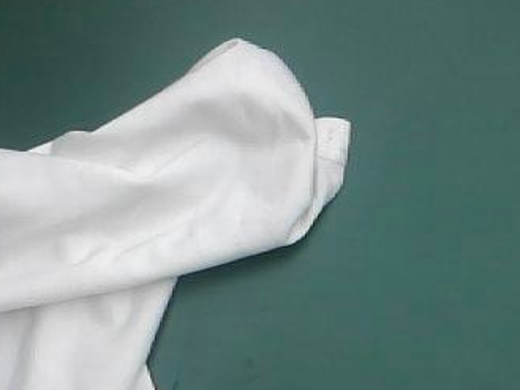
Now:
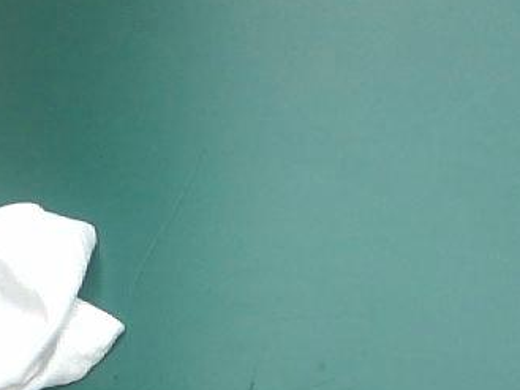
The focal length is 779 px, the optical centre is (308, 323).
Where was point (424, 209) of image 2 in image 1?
[352, 196]
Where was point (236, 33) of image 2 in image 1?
[149, 11]
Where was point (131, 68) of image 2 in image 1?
[37, 48]
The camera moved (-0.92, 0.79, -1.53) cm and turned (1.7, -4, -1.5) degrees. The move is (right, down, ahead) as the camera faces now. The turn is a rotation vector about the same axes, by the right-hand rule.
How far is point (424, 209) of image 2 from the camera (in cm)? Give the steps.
Match in image 1: (352, 196)
Lens distortion: small
With the camera's turn undone = (352, 196) rotated by (-1.7, 4, 1.5) degrees = (410, 221)
Disparity in x = 410 - 424 = -14 px
Pixels from centre = 410 - 308 = 102 px
Depth = (focal length * move right - pixels from centre * move ahead) / disparity = (779 * (-0.92) - 102 * (-1.53)) / (-14) = (-716.68 - (-156.06)) / (-14) = -560.62 / (-14) = 40.0 cm
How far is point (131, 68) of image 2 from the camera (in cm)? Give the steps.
Match in image 1: (37, 48)
Lens distortion: small
With the camera's turn undone = (37, 48) rotated by (-1.7, 4, 1.5) degrees = (106, 73)
Disparity in x = 106 - 131 = -25 px
Pixels from centre = 106 - 308 = -202 px
Depth = (focal length * move right - pixels from centre * move ahead) / disparity = (779 * (-0.92) - (-202) * (-1.53)) / (-25) = (-716.68 - 309.06) / (-25) = -1025.74 / (-25) = 41.0 cm
